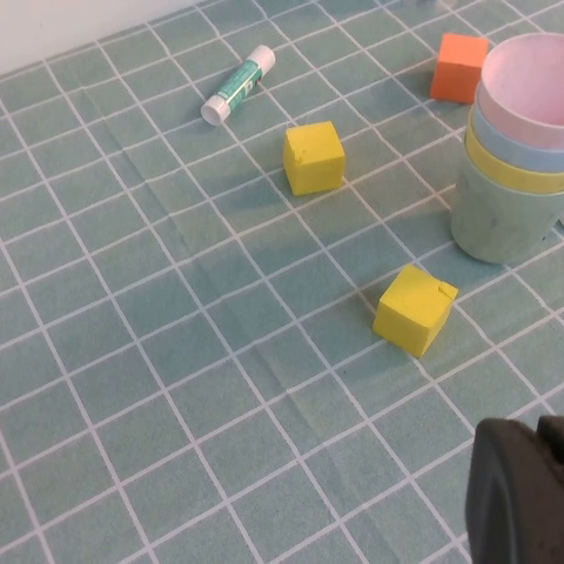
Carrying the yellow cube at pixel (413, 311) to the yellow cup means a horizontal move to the right in the frame.
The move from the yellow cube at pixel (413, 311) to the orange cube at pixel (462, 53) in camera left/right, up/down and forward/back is 3 inches right, 8 inches up and 5 inches forward.
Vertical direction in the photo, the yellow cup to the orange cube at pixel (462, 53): up.
